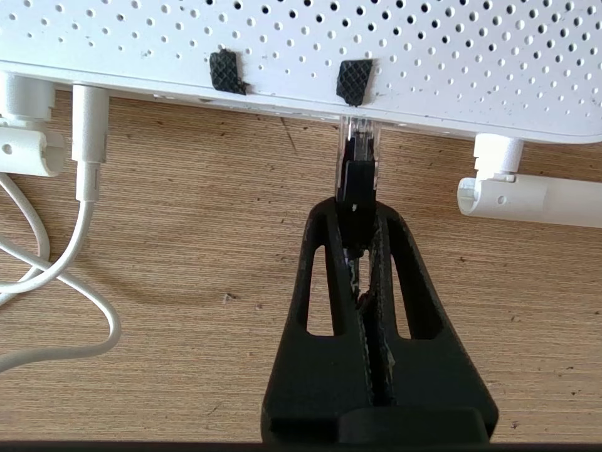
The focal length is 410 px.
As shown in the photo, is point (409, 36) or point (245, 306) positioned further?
point (245, 306)

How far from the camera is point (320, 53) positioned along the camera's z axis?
0.099 m

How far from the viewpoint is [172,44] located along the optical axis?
0.317 feet

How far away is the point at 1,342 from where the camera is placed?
0.143 meters

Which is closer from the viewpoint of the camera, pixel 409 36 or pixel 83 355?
pixel 409 36

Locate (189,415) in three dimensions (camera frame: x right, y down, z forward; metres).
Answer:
(-0.042, 0.072, 0.153)

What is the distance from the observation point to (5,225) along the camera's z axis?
0.135m

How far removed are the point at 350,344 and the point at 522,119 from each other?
79 millimetres

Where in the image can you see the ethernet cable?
[356, 182]

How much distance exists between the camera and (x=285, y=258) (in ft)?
0.479

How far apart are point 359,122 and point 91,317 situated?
113mm

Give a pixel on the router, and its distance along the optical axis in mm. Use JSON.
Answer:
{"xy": [481, 57], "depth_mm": 102}

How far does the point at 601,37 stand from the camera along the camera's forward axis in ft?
0.337

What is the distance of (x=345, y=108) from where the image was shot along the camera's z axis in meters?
0.105

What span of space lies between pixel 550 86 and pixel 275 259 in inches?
3.92

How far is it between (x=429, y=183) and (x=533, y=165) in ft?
0.133

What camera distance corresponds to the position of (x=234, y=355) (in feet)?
0.495

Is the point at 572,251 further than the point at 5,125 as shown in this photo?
Yes

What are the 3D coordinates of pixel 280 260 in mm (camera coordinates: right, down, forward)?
(-7, 12, 146)
